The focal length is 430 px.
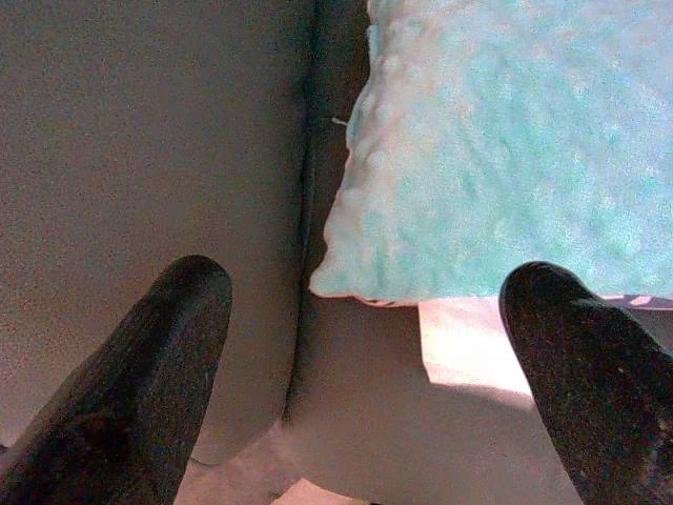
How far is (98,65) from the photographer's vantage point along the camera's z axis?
0.519 feet

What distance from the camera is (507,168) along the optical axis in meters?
0.165

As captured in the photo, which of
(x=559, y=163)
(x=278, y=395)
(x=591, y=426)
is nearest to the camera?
(x=591, y=426)

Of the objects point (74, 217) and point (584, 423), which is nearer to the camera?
point (584, 423)

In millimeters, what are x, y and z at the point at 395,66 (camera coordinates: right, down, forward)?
(23, -76, 171)

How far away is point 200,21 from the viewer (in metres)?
0.181

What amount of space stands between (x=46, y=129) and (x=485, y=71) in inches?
6.30

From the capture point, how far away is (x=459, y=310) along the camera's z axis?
0.185 meters

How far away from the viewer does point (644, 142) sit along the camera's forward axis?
160 mm

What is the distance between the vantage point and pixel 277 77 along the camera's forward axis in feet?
0.696

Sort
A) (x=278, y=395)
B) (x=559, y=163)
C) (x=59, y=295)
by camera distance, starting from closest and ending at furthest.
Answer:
(x=59, y=295), (x=559, y=163), (x=278, y=395)

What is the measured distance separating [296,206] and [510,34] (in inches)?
4.86

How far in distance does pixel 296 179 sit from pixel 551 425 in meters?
0.173

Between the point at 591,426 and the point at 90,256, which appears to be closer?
the point at 591,426

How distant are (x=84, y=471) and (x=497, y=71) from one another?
0.562ft

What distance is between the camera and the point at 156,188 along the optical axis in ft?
0.521

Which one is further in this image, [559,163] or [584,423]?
[559,163]

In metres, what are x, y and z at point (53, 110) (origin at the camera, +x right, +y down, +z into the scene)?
(-0.101, -0.051, 0.150)

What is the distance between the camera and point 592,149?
0.162 metres

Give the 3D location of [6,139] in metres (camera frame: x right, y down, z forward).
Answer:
(-0.112, -0.039, 0.144)

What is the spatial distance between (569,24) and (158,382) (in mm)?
188

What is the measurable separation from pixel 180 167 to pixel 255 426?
0.125 m

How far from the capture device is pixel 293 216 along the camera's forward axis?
0.722ft
